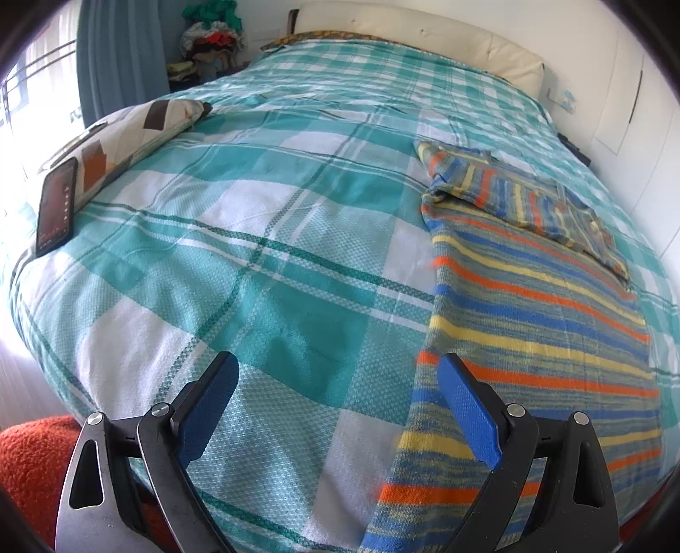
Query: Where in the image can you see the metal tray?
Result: I can't tell, because I don't see any metal tray.
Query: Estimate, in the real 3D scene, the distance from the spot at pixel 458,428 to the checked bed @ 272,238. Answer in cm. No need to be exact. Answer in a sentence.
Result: My estimate is 18 cm.
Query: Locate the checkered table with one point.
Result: I can't answer that: there isn't a checkered table in the photo.
